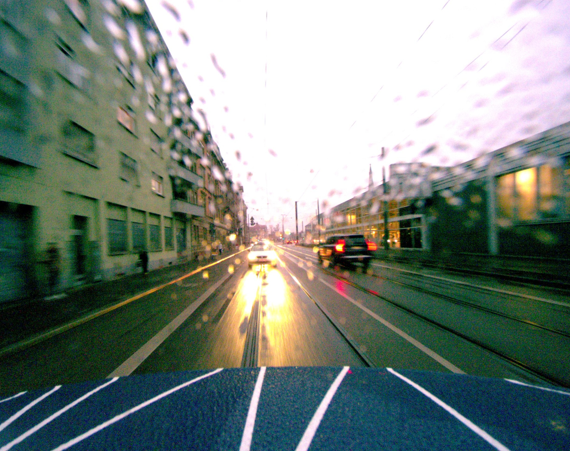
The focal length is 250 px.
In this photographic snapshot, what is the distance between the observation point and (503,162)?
48.3 feet

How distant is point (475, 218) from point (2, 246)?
22021mm

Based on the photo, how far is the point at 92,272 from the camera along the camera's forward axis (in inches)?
361

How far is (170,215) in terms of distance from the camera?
17.6 meters

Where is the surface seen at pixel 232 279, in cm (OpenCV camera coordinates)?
(-246, 244, 1075)

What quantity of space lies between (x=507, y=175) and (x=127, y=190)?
20090 millimetres

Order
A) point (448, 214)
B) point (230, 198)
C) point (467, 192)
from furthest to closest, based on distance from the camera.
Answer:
point (230, 198) > point (448, 214) > point (467, 192)

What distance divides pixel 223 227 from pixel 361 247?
1282 inches

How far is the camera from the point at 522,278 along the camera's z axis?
9089 mm

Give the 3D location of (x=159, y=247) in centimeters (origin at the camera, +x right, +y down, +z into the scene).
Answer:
(-857, 148, 1582)

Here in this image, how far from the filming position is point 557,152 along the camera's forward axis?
12253 millimetres

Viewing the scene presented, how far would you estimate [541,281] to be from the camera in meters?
8.67

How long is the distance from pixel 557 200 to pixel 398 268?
7.32 metres

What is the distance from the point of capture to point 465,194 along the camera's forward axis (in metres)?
17.2

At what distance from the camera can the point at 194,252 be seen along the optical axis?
22.9 metres

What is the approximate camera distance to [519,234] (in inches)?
542

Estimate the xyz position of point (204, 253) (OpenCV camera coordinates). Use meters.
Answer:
(-9.23, 3.21, 26.66)

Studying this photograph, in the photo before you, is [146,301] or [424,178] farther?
[424,178]

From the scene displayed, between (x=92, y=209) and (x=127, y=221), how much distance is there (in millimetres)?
2671

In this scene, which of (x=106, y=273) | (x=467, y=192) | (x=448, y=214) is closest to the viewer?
(x=106, y=273)

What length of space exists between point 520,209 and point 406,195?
21.3 ft

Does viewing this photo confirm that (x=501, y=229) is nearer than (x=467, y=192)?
Yes

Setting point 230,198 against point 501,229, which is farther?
point 230,198
